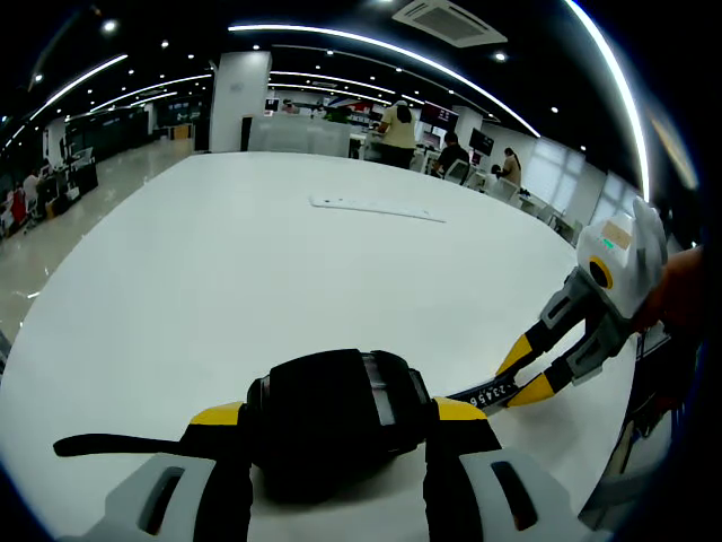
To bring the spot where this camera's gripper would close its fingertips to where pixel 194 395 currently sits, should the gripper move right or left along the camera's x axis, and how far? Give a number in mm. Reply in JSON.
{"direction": "left", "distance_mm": 111}

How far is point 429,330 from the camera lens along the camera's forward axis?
0.228m

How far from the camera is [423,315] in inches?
9.57

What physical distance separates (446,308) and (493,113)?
24.122 ft

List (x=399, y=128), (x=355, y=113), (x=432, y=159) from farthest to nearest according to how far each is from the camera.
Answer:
(x=355, y=113), (x=432, y=159), (x=399, y=128)

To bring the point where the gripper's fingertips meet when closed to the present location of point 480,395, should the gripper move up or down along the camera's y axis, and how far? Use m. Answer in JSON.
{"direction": "down", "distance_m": 0.032}

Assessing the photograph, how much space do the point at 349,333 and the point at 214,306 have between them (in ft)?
0.411

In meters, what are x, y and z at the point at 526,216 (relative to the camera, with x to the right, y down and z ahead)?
(1.055, -0.415, 1.103)

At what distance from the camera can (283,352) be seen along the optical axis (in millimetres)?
177

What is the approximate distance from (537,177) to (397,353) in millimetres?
6620

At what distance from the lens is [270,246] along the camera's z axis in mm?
285

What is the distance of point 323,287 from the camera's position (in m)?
0.247

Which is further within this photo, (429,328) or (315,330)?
(429,328)

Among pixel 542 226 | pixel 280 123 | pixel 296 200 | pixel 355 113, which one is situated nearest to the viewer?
pixel 296 200

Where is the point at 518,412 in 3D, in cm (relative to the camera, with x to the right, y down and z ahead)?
(15.9, 11.9, 16.1)

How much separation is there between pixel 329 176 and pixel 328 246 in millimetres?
386

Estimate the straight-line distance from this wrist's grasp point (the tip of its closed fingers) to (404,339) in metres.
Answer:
0.108

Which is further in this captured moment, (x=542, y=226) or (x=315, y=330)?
(x=542, y=226)

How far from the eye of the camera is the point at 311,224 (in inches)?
13.97

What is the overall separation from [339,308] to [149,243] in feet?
0.907

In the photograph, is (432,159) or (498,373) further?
(432,159)

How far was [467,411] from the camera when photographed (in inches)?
3.35

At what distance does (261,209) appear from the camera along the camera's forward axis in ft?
1.203

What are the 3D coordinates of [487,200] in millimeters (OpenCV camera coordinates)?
(698, -430, 1011)

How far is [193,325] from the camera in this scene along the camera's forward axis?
0.566 ft

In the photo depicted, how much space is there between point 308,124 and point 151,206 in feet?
2.843

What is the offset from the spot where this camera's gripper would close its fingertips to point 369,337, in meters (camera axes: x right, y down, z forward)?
(0.014, -0.014, 0.091)
